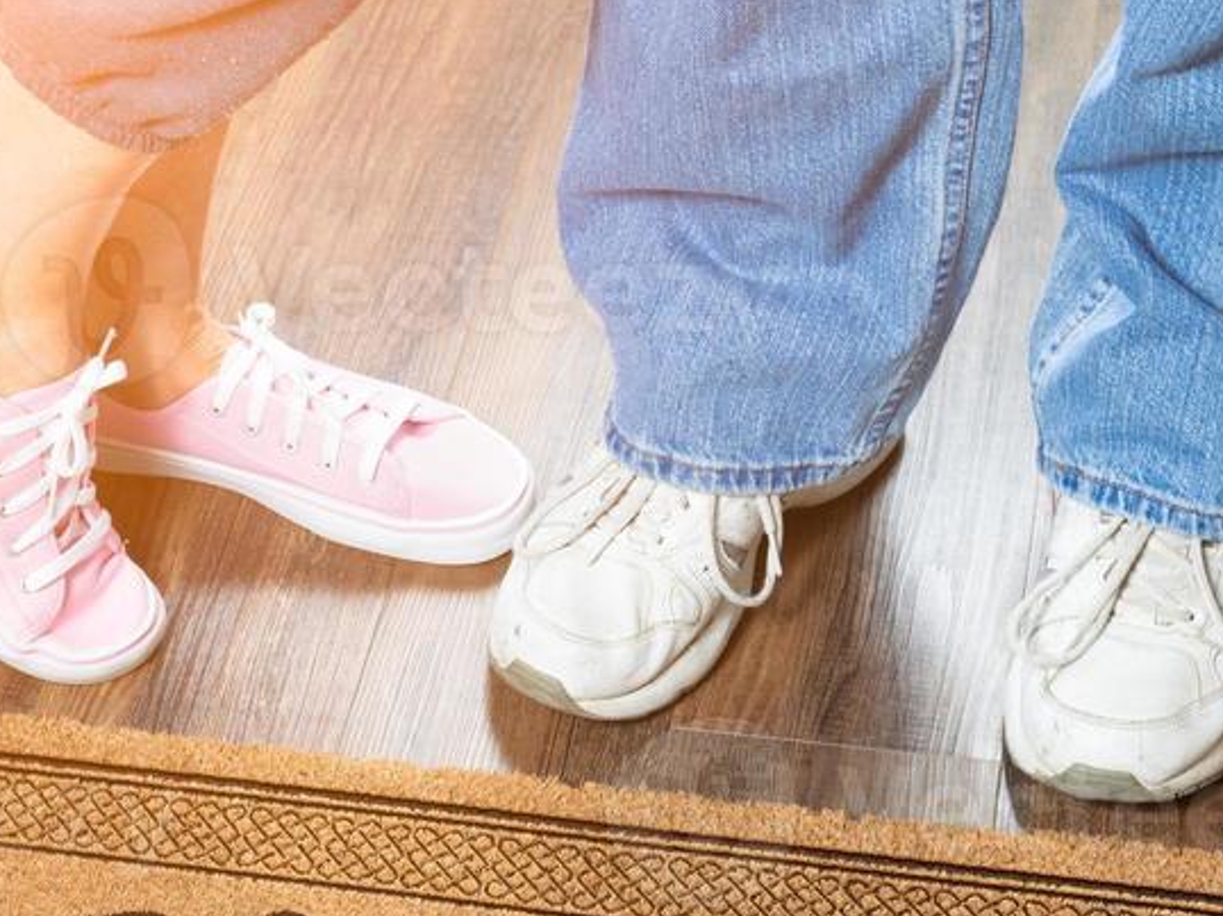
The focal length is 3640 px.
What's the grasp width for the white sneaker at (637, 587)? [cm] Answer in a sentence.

It measures about 11cm.

